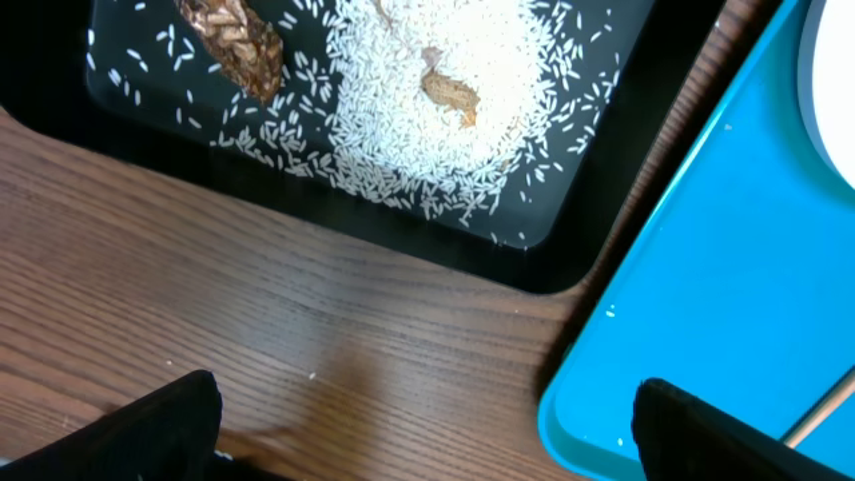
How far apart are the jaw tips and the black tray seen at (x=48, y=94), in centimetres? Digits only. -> 21.5
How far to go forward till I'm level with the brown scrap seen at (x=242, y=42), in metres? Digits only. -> 0.128
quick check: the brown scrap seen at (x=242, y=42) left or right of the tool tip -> left
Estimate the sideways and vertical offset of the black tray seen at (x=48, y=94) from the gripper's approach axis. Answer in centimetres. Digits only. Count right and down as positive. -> [-16.7, -4.7]
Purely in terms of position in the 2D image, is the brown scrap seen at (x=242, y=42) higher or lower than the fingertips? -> higher
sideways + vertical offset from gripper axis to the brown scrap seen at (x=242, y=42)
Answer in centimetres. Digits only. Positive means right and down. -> [-7.8, -6.8]
